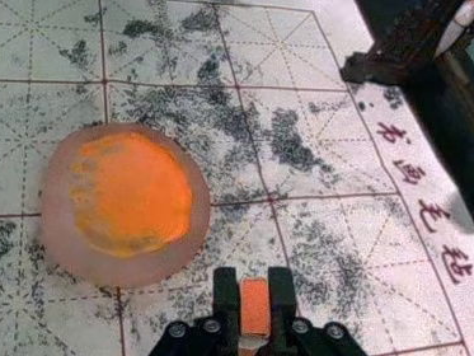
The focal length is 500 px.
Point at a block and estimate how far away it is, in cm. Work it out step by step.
Location: (256, 310)
Opposite edges: (255, 279), (255, 337)
Span in the image = 337 - 279 = 58 px
Real span: about 1.7 cm
Distance = focal length * real span / span in the image = 500 * 1.7 / 58 = 14.7 cm
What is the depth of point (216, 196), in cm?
31.5
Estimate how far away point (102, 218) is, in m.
0.273
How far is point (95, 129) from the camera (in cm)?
30.7
